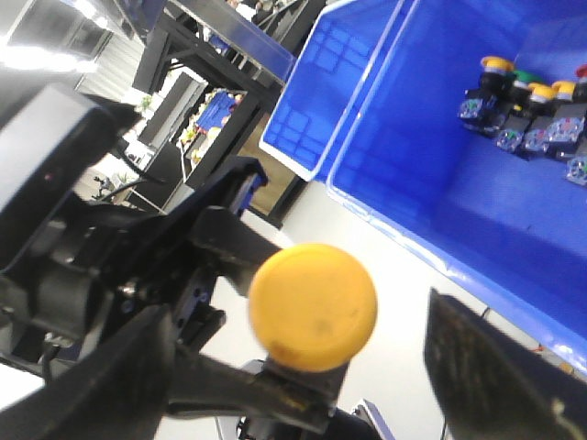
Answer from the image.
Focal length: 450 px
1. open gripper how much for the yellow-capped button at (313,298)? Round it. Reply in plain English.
Looks like 4 cm.
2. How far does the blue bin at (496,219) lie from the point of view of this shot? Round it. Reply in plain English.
The camera is 52 cm from the blue bin at (496,219).
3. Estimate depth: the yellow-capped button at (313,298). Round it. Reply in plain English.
13 cm from the camera.
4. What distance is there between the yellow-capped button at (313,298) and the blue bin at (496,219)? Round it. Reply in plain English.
Roughly 45 cm.
